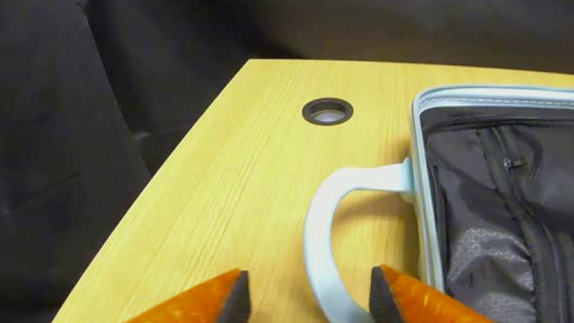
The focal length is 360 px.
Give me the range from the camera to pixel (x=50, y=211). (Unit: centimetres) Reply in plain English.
Looking through the camera, pixel (x=50, y=211) is about 50 cm away.
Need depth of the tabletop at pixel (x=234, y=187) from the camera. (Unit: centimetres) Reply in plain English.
From where the picture was taken, the tabletop at pixel (x=234, y=187) is about 26 cm away.
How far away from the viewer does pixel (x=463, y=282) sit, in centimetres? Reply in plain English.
Relative to the camera, pixel (x=463, y=282) sits at a depth of 15 cm.
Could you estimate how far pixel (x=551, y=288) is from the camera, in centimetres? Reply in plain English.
The camera depth at pixel (x=551, y=288) is 13 cm.
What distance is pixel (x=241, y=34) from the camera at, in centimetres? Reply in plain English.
The depth of pixel (x=241, y=34) is 46 cm.
